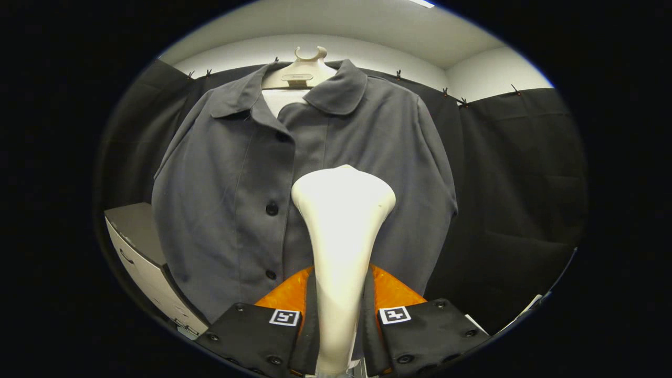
Operator: Depth reading at the point at 476,143? (Unit: m) No need to be exact. Format: JSON
Robot: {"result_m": 0.86}
Operator: Depth reading at the point at 279,246? (Unit: m) No need to be exact. Format: JSON
Robot: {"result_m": 0.20}
Operator: Depth reading at the point at 388,253? (Unit: m) No need to be exact. Format: JSON
Robot: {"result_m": 0.20}
Operator: Depth reading at the point at 249,235? (Unit: m) No need to be exact. Format: JSON
Robot: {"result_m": 0.20}
Operator: Depth reading at the point at 290,123? (Unit: m) No need to be exact. Format: JSON
Robot: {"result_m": 0.20}
Operator: Depth reading at the point at 344,250? (Unit: m) No need to be exact. Format: JSON
Robot: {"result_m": 0.12}
